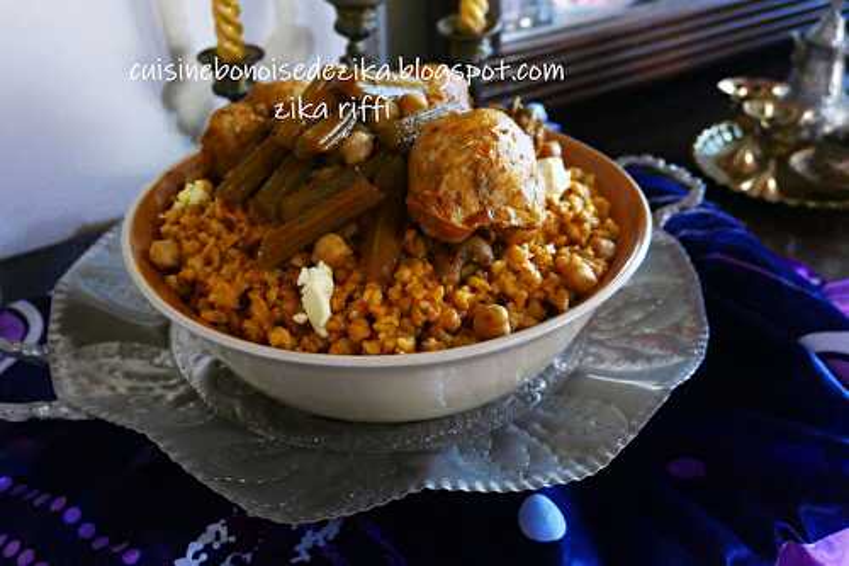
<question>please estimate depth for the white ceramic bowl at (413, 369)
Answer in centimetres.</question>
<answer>61.8 centimetres</answer>
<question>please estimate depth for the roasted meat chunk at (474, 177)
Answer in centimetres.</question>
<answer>62.8 centimetres</answer>
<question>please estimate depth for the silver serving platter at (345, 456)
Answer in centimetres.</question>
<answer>67.4 centimetres</answer>
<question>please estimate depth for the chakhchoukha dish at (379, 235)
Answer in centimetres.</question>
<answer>65.8 centimetres</answer>
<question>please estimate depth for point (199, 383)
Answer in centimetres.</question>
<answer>72.8 centimetres</answer>
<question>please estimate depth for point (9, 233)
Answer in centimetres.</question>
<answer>91.2 centimetres</answer>
